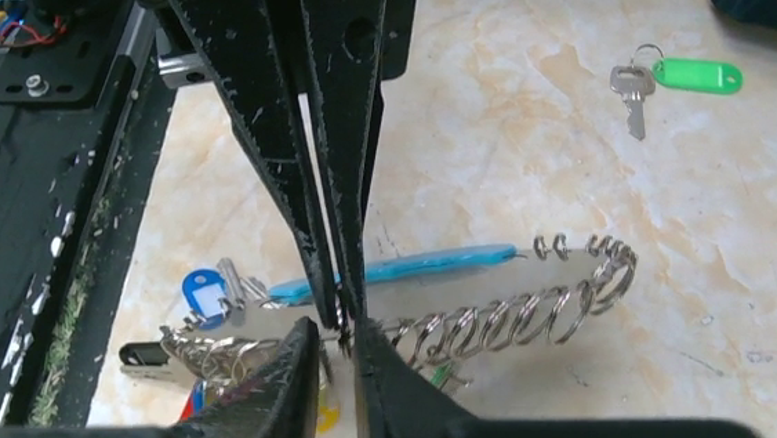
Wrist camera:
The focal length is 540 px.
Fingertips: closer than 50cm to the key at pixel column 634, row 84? yes
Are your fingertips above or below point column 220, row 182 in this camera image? In the camera image, the fingertips are below point column 220, row 182.
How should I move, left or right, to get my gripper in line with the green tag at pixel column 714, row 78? For the green tag at pixel column 714, row 78, it's right.
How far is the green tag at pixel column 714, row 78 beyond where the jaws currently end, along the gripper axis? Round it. 20cm ahead.
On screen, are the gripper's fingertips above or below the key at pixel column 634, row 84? In the frame, the gripper's fingertips are below the key at pixel column 634, row 84.
